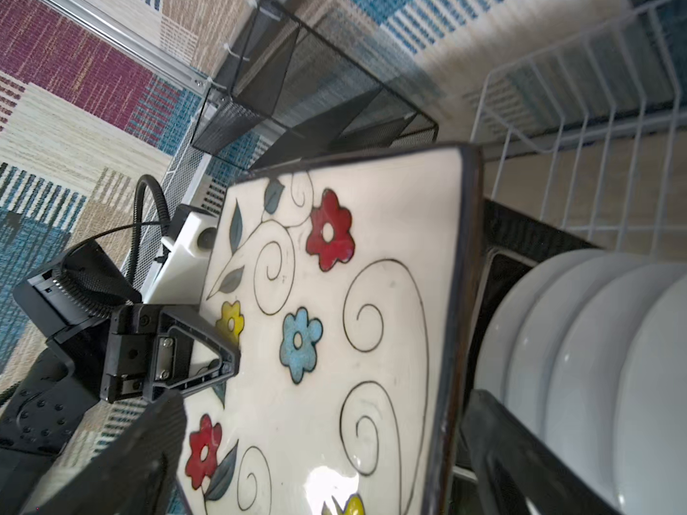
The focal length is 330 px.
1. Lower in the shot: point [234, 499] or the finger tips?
point [234, 499]
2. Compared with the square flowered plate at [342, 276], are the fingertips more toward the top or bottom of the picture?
bottom
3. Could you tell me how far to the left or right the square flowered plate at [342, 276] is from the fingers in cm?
right 0.7
